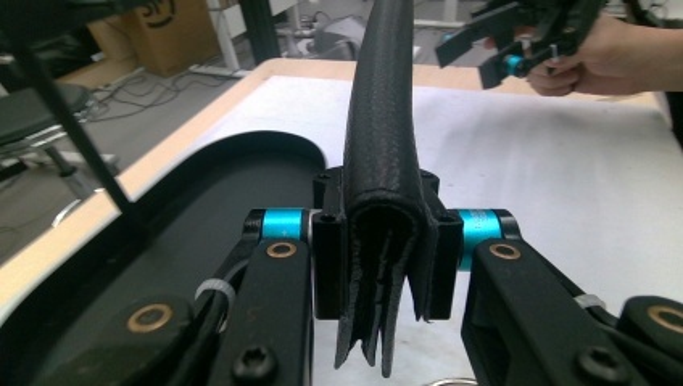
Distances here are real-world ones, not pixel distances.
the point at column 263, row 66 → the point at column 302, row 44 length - 1.718m
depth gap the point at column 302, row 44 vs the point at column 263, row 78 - 1.603m
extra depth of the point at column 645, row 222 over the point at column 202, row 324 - 0.208m
